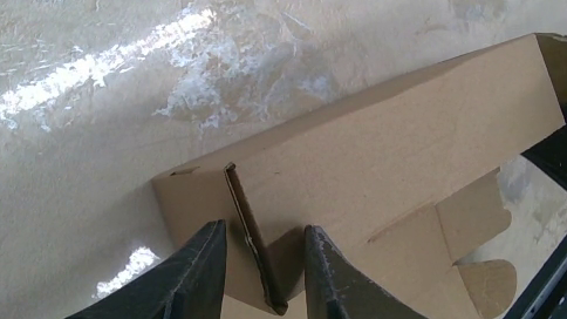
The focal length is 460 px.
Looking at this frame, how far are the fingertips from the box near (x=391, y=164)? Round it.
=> 0.05m
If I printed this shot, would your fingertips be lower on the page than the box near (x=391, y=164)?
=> yes
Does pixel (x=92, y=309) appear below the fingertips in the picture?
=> yes
